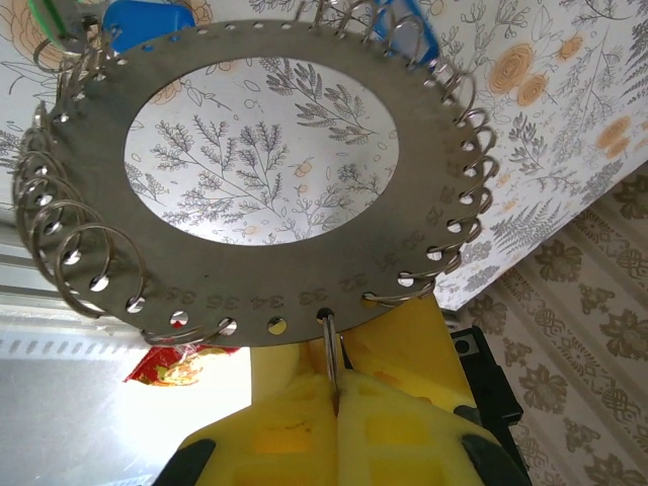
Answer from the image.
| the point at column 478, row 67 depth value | 29 centimeters |
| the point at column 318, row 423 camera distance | 7 centimeters |
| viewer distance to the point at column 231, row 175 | 27 centimeters |
